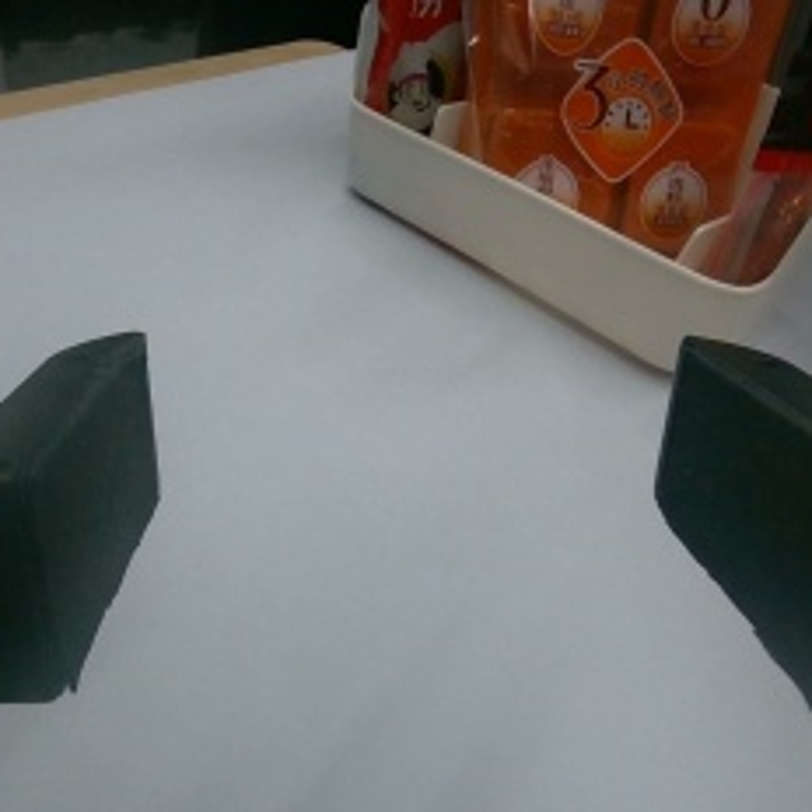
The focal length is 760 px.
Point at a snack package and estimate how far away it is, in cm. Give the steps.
Position in the image: (614, 82)
Opposite edges: (470, 127), (747, 127)
Apparent size = 747 - 470 = 277 px
Physical size ≈ 13.3 cm
Distance from the camera = focal length · physical size / apparent size = 760 · 13.3 / 277 = 36.5 cm
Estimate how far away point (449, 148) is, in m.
0.366
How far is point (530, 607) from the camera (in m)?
0.228
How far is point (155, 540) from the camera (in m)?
0.223
